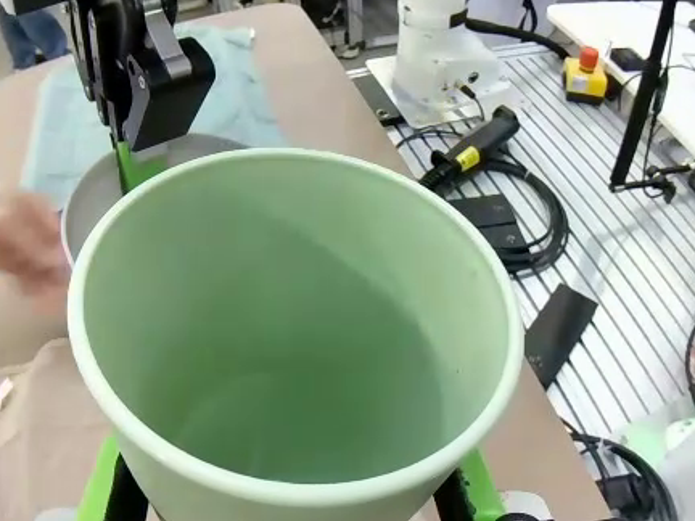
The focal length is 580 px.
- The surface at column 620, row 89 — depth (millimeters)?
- approx. 1008 millimeters
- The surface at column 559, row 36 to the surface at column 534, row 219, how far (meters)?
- approx. 0.567 meters
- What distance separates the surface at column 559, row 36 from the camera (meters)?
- approx. 1.151 meters
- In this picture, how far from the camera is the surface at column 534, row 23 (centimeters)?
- approx. 232.2 centimeters
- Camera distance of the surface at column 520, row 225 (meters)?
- approx. 0.814 meters
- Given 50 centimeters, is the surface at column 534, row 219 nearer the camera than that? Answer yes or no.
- no
